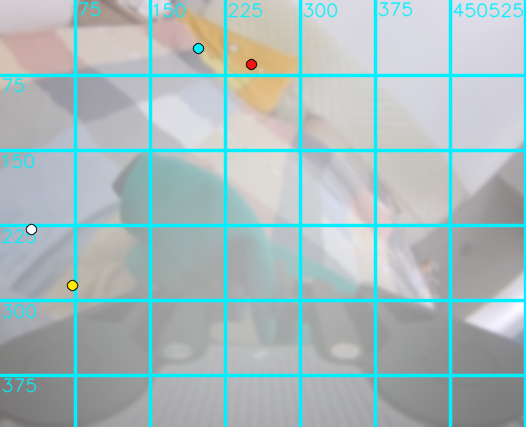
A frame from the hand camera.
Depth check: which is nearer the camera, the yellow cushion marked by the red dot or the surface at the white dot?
surface at the white dot
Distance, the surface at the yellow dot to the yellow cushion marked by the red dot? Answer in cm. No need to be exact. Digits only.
117
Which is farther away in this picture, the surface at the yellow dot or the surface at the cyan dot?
surface at the cyan dot
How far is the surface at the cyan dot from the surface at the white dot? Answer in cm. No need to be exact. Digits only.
103
